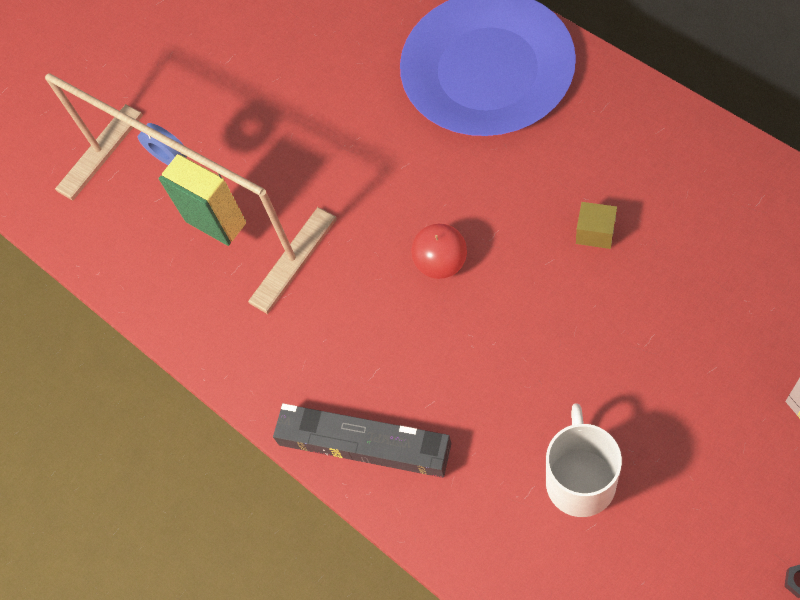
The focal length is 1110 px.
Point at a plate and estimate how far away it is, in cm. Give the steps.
Pixel: (487, 65)
Edges: (400, 68), (574, 68)
Apparent size = 574 - 400 = 174 px
Real size ≈ 24.0 cm
Depth = focal length * real size / apparent size = 1110 * 24.0 / 174 = 153.1 cm
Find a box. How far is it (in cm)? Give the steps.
Pixel: (363, 440)
Edges: (277, 423), (448, 456)
Apparent size = sqrt((448 - 277)^2 + (456 - 423)^2) = 174 px
Real size ≈ 21.0 cm
Depth = focal length * real size / apparent size = 1110 * 21.0 / 174 = 134.0 cm
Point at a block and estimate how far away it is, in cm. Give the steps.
Pixel: (596, 225)
Edges: (592, 245), (599, 204)
Apparent size = sqrt((599 - 592)^2 + (245 - 204)^2) = 42 px
Real size ≈ 5.2 cm
Depth = focal length * real size / apparent size = 1110 * 5.2 / 42 = 137.4 cm
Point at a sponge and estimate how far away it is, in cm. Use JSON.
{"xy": [203, 199], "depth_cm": 133.8}
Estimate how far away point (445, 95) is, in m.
1.543
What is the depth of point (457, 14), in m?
1.587
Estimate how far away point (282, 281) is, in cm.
144.7
